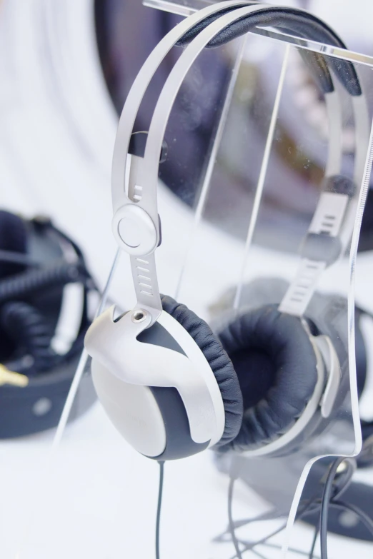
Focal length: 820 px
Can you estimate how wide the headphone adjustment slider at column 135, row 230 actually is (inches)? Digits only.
1.0
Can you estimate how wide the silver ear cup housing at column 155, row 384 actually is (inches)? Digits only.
2.2
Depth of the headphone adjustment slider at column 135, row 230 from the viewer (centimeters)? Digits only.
39.4
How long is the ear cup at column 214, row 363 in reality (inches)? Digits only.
2.9
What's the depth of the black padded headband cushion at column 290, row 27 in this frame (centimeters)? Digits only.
44.2
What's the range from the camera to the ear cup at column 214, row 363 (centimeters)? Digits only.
41.2
